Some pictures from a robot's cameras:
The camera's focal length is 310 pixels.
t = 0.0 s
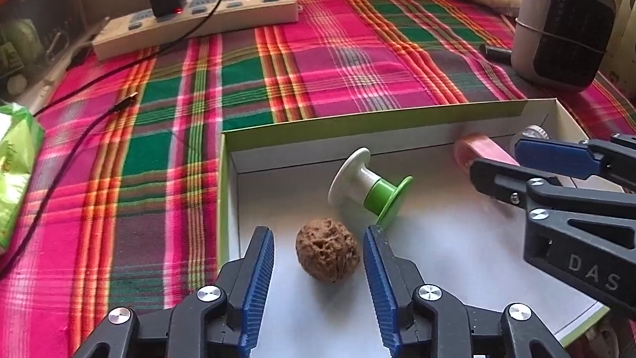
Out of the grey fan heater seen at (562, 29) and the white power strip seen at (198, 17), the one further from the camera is the white power strip.
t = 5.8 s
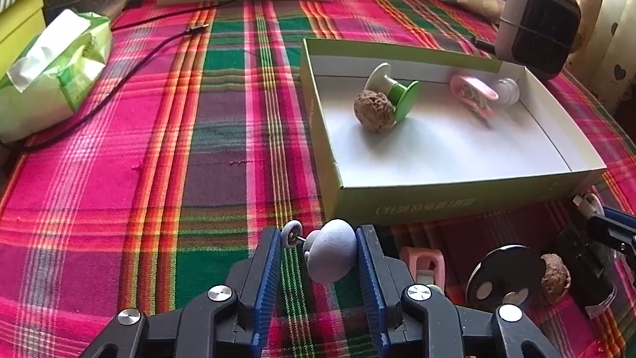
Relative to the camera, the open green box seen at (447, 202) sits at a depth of 148 mm.
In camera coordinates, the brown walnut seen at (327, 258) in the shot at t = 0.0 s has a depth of 124 mm.
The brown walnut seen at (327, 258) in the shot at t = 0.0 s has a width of 30 mm.
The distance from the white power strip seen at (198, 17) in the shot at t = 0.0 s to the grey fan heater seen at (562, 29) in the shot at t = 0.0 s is 374 mm.
